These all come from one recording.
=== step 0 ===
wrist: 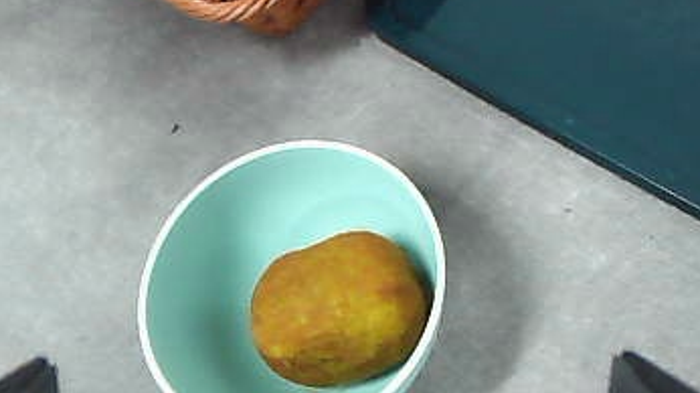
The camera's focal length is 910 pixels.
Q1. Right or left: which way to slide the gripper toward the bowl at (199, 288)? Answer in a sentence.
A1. The lateral correction needed for the bowl at (199, 288) is to the left.

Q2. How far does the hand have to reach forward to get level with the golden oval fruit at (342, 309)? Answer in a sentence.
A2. The forward offset of the golden oval fruit at (342, 309) from the gripper's fingertips along the gripper's pointing direction is 19.3 centimetres.

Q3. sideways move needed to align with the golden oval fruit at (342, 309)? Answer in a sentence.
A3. The lateral offset of the golden oval fruit at (342, 309) from the gripper fingertips is 0.3 centimetres right.

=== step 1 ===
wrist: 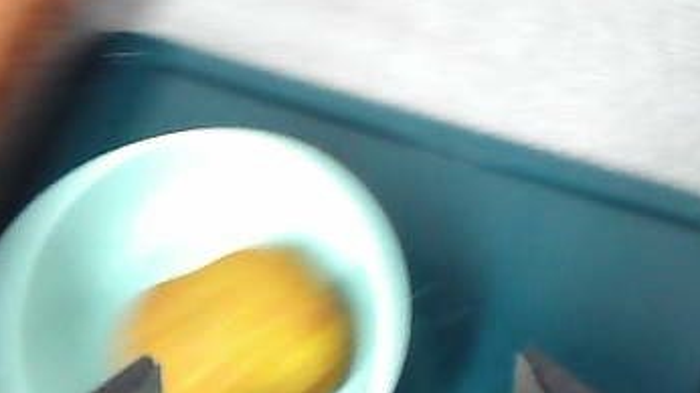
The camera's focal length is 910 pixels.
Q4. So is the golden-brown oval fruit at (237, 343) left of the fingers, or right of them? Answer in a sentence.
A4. To grasp the golden-brown oval fruit at (237, 343), the jaws have to slide left.

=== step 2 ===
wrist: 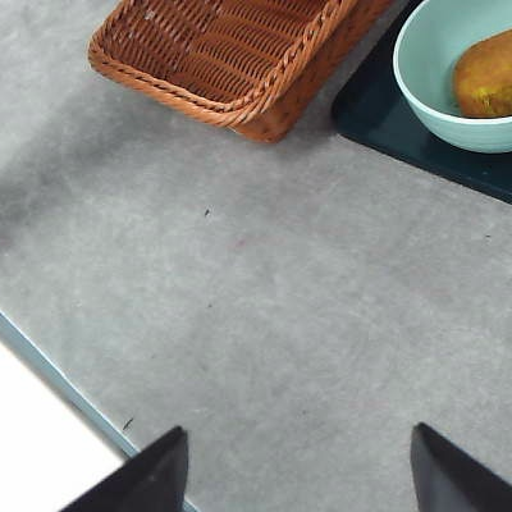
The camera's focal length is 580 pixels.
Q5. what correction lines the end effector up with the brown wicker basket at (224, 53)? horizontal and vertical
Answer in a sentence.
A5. To face the brown wicker basket at (224, 53) head-on, the hand should translate 6.0 centimetres left and 9.3 centimetres up.

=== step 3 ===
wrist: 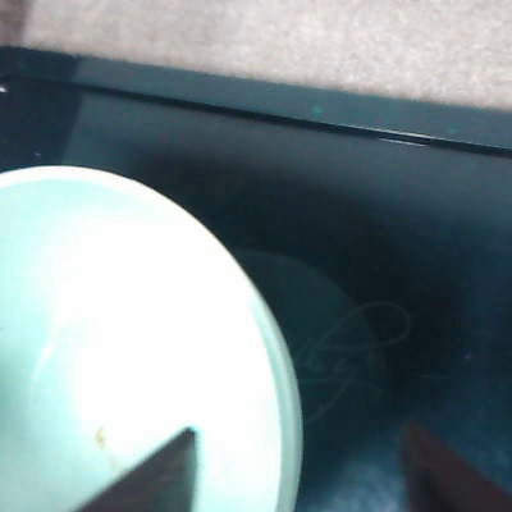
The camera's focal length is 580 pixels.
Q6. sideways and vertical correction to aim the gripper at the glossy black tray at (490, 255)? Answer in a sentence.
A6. For a straight-on approach to the glossy black tray at (490, 255), shift the end effector 5.1 centimetres right and 2.9 centimetres up.

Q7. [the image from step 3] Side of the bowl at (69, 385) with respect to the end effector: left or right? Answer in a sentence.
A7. To bring the tool in line with the bowl at (69, 385), nudge it left.

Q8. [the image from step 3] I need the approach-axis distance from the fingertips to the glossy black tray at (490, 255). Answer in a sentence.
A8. Counting only the direction the gripper points, the glossy black tray at (490, 255) is ahead of the jaw tips by 4.4 centimetres.

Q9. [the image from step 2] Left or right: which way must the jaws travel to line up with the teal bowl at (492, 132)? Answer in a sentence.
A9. To grasp the teal bowl at (492, 132), the jaws have to slide right.

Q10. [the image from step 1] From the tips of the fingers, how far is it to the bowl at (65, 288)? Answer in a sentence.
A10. The gap between the jaw tips and the bowl at (65, 288) is about 18.2 centimetres.

